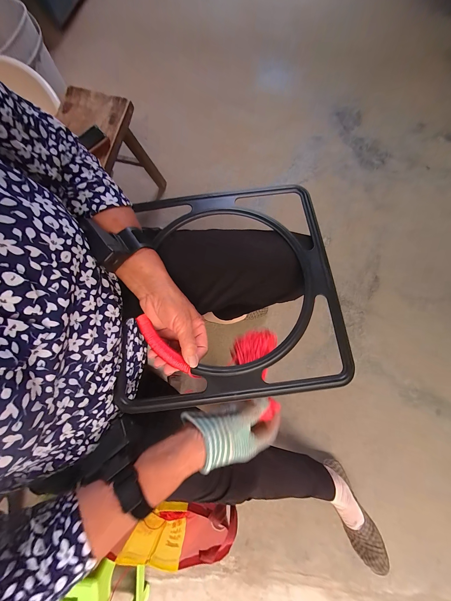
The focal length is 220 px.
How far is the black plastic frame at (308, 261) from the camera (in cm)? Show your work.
Endpoints: (120, 366), (355, 366)
Real size ≈ 36.3 cm
Size in the image = 355 - 120 = 235 px
Distance = focal length · real size / size in the image = 220 · 36.3 / 235 = 34.0 cm
